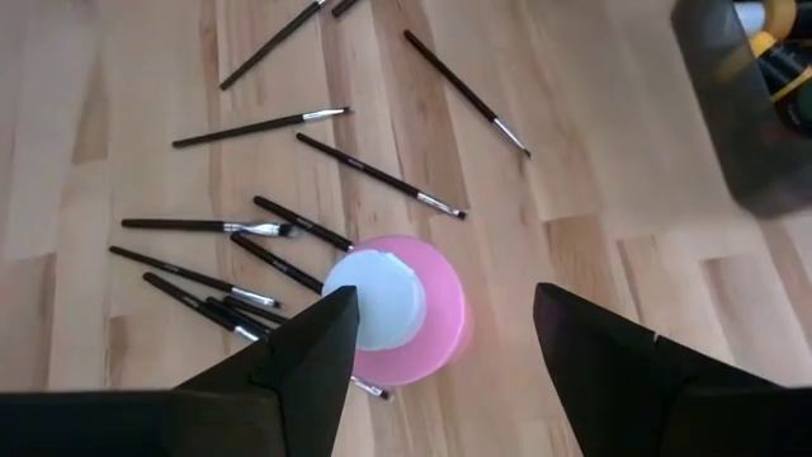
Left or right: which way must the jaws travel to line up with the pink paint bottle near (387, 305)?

Left.

